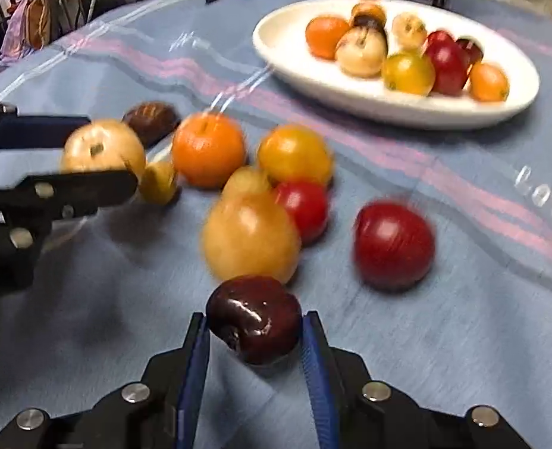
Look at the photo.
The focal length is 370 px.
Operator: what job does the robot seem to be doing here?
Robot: picking up small fruit-like items, maybe to put on the plate
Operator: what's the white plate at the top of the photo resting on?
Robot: it's on the blue-grey cloth with pinkish stripes.
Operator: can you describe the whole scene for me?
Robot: a blue-grey cloth with pinkish stripes covers the surface, and small fruit-like items in red, orange, yellow, tan and dark brown are scattered on it. a white plate at the back holds more of them. black gripper fingers at the bottom are around a dark, shiny round item, and another black gripper-like part comes in from the left.
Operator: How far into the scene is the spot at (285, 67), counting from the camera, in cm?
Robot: 23.3 cm
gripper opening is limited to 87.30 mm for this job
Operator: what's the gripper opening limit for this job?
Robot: 87.30 mm
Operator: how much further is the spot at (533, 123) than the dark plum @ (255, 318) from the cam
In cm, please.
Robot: 12.3 cm
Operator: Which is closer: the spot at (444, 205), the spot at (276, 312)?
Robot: The spot at (276, 312)
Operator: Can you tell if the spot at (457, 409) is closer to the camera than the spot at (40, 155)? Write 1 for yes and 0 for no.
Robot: 1
